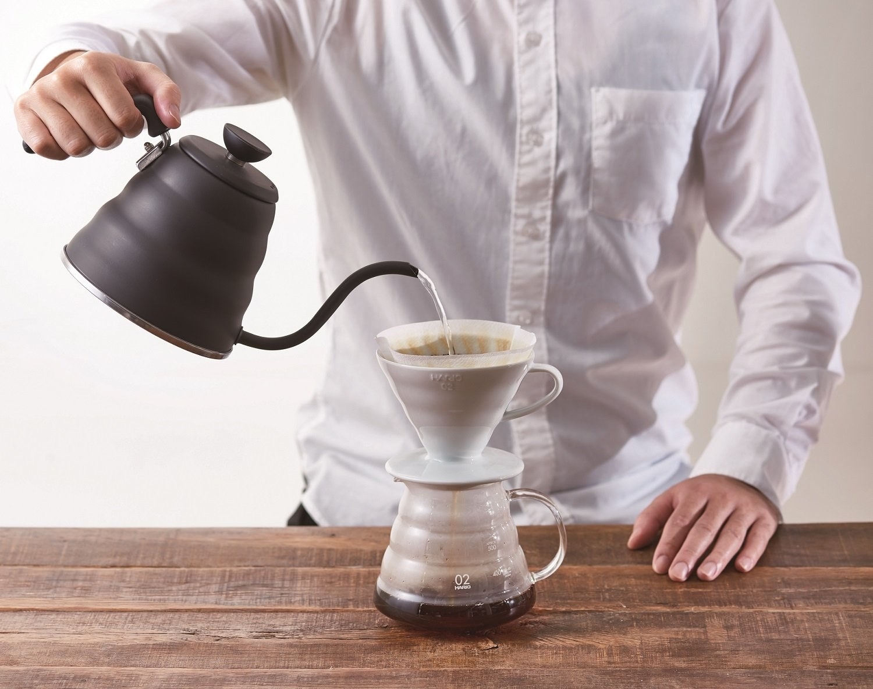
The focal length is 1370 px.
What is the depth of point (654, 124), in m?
1.42
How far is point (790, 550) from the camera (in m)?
1.16
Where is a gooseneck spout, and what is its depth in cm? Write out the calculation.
Pixel: (329, 305)
Opposite edges: (238, 343), (404, 261)
Size in the image = √((404 − 238)² + (343 − 261)²) = 185 px
True size ≈ 12.8 cm
Depth = focal length × true size / size in the image = 1370 × 12.8 / 185 = 94.8 cm
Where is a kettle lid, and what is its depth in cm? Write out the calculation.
Pixel: (234, 162)
Opposite edges: (183, 136), (277, 189)
Size in the image = √((277 − 183)² + (189 − 136)²) = 108 px
True size ≈ 7.2 cm
Depth = focal length × true size / size in the image = 1370 × 7.2 / 108 = 91.3 cm
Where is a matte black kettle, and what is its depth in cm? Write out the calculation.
Pixel: (193, 242)
Opposite edges: (104, 205), (415, 276)
Size in the image = √((415 − 104)² + (276 − 205)²) = 319 px
True size ≈ 20.9 cm
Depth = focal length × true size / size in the image = 1370 × 20.9 / 319 = 89.8 cm
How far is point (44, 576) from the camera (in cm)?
111.0
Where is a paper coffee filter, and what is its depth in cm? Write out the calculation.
Pixel: (464, 343)
Opposite edges: (378, 345), (535, 341)
Size in the image = √((535 − 378)² + (345 − 341)²) = 157 px
True size ≈ 11.5 cm
Depth = focal length × true size / size in the image = 1370 × 11.5 / 157 = 100.4 cm
